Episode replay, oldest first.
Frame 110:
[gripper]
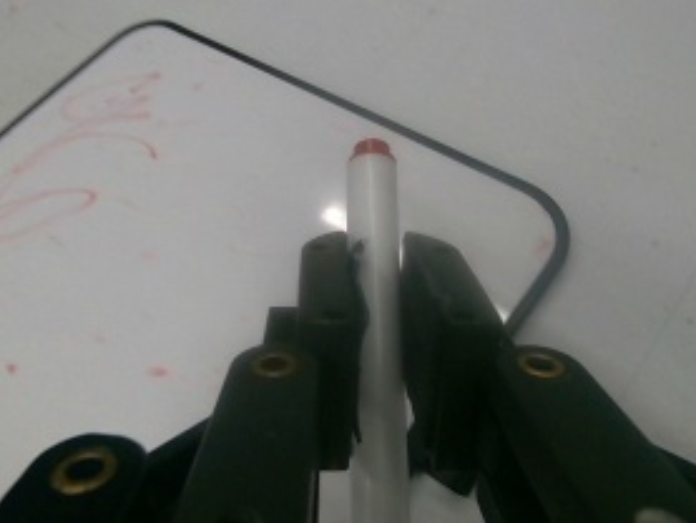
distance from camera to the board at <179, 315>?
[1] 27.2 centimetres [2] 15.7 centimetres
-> 2
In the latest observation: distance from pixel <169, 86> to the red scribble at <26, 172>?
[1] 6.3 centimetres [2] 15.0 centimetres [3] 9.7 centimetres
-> 1
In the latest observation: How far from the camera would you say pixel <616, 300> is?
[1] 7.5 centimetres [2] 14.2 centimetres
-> 2
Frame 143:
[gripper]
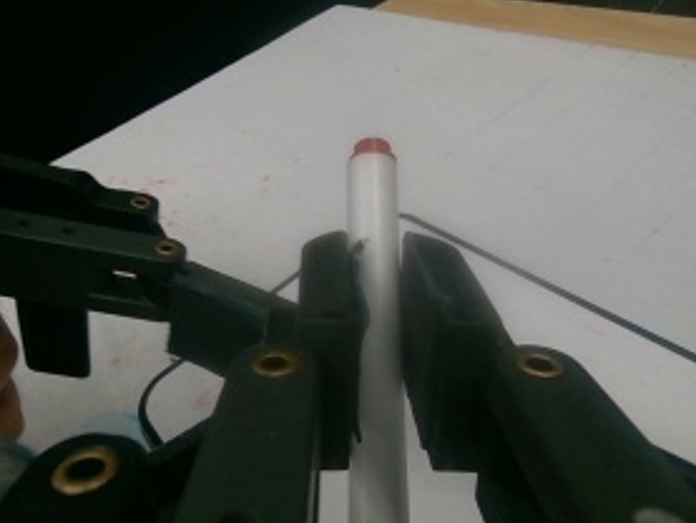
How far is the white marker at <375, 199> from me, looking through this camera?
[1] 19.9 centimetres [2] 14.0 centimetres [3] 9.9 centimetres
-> 3
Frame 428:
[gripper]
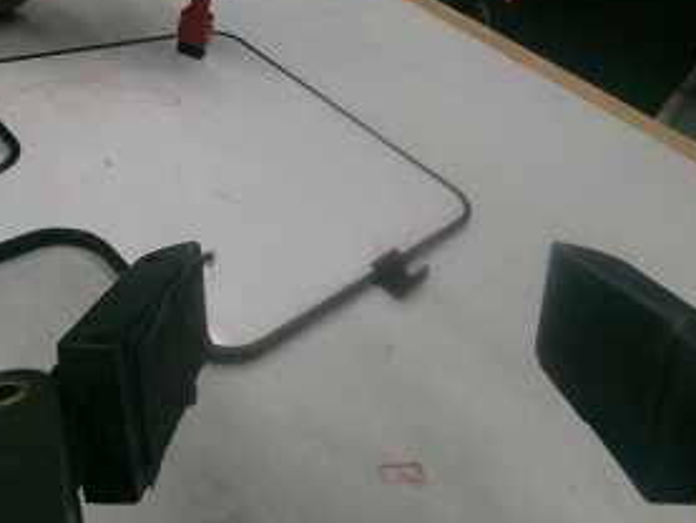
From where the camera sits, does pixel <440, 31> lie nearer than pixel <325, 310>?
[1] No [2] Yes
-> 1
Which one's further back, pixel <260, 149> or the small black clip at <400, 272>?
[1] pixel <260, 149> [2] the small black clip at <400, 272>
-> 1
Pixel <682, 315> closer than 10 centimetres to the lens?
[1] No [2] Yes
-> 2
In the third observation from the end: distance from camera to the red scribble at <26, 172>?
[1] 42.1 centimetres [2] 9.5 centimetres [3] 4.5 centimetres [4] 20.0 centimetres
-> 4
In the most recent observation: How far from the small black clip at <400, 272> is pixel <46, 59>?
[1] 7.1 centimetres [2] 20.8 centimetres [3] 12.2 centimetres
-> 2
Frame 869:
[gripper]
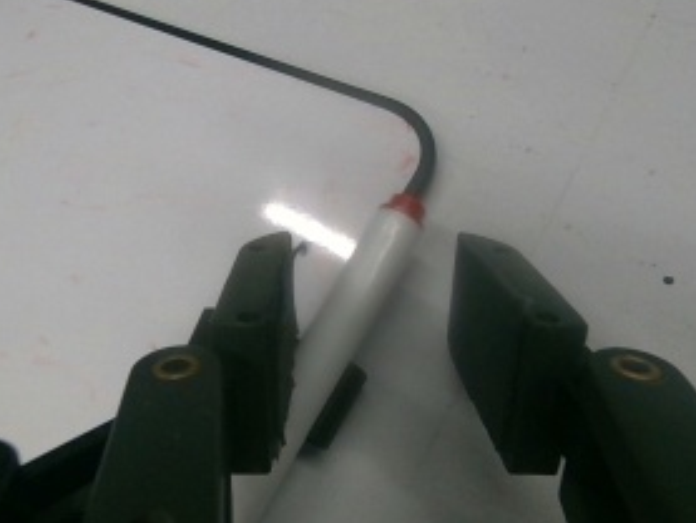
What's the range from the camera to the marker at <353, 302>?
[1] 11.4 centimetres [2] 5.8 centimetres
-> 1
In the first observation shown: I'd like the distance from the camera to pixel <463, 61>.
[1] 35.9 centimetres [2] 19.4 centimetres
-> 2
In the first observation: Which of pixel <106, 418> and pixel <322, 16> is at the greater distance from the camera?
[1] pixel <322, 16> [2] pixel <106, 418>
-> 1
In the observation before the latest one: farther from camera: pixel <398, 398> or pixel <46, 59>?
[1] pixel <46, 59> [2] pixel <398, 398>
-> 1
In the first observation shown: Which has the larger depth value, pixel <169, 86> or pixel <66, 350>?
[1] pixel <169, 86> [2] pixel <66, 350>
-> 1
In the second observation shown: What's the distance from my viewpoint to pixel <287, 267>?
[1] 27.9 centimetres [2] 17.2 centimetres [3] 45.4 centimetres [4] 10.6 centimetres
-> 1
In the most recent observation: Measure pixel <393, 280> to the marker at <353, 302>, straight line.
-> 1.1 centimetres
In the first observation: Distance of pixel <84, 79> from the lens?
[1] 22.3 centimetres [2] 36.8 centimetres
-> 1
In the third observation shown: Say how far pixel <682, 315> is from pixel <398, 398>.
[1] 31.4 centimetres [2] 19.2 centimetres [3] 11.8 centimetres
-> 3
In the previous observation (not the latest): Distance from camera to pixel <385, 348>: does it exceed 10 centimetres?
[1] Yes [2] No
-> 1
